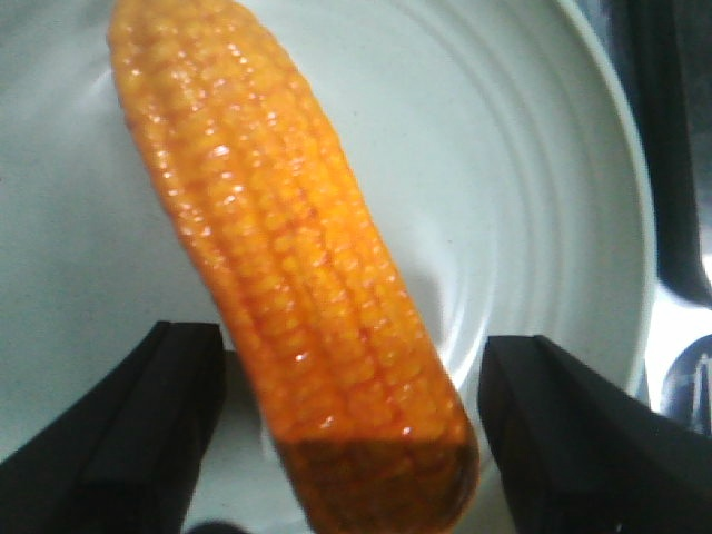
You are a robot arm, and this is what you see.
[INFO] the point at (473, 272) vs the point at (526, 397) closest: point at (526, 397)
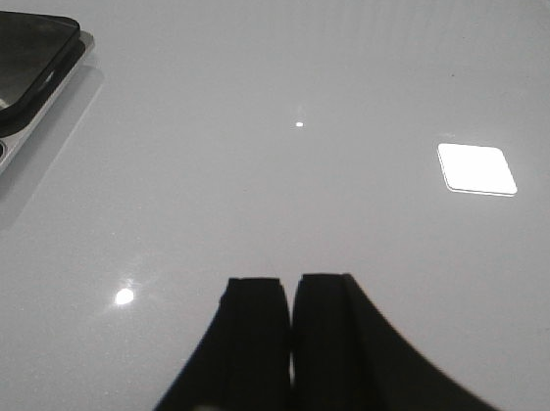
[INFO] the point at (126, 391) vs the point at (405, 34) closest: point at (126, 391)
